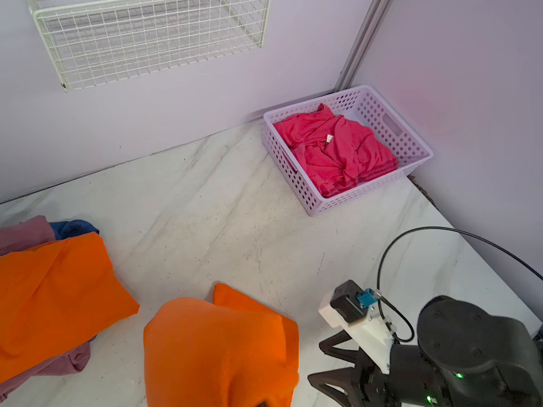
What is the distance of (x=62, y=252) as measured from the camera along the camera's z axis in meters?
0.418

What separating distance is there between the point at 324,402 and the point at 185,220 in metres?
0.405

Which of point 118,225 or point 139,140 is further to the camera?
point 139,140

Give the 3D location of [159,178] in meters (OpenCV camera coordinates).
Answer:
(-0.263, -0.055, 0.623)

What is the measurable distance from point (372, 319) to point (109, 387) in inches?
15.99

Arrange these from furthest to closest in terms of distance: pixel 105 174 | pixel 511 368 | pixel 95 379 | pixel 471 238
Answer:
pixel 471 238
pixel 105 174
pixel 95 379
pixel 511 368

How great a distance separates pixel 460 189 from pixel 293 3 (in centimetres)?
53.9

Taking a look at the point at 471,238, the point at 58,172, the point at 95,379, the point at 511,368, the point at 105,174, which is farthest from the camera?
the point at 471,238

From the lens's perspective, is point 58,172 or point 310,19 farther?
point 310,19

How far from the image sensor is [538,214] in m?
0.622

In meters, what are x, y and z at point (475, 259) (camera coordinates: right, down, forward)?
(0.453, 0.121, 0.711)

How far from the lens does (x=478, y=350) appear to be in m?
0.250

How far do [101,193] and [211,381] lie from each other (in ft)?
2.028

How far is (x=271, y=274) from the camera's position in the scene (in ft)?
1.869

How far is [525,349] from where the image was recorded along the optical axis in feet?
0.796

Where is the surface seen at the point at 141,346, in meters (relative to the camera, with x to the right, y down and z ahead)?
(-0.223, 0.229, 0.446)

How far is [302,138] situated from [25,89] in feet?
1.877

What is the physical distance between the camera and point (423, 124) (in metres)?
0.748

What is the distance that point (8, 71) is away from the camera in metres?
0.370

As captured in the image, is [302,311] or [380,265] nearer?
[302,311]

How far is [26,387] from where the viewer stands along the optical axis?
0.375 m

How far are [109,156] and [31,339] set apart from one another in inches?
14.45

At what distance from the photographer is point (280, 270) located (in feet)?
1.900
